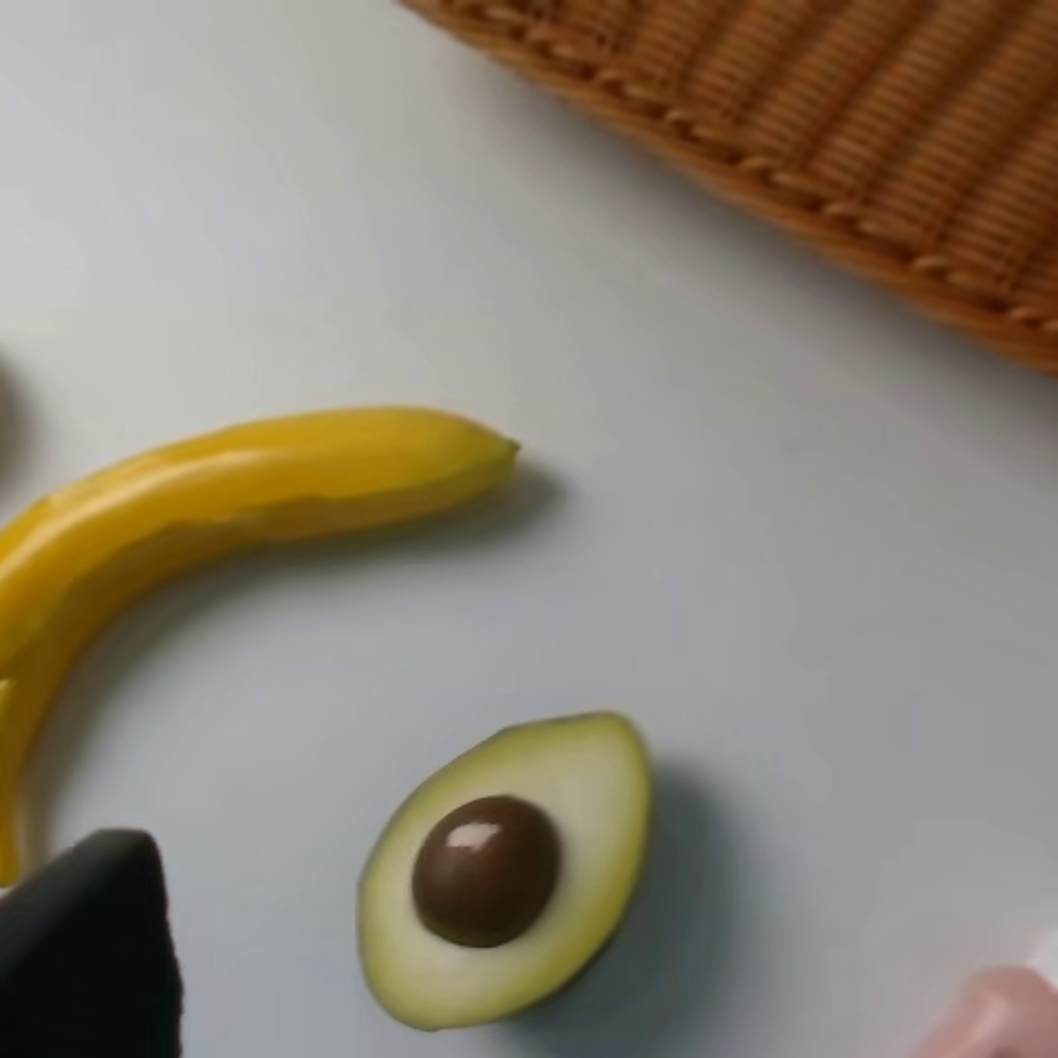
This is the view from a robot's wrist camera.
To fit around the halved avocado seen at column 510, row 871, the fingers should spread 8.9 cm.
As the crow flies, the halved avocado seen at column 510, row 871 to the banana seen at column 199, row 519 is 12.7 cm.
